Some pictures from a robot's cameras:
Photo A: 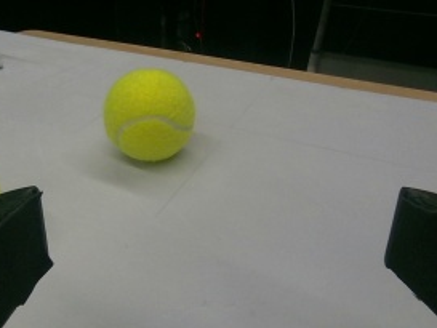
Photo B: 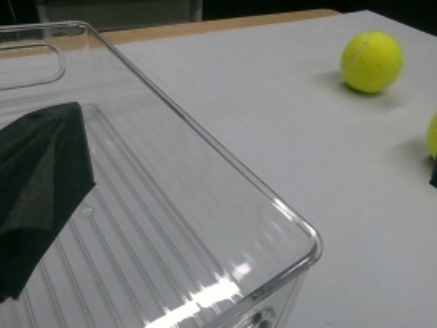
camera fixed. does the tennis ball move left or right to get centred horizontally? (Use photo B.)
left

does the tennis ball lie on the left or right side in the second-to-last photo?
left

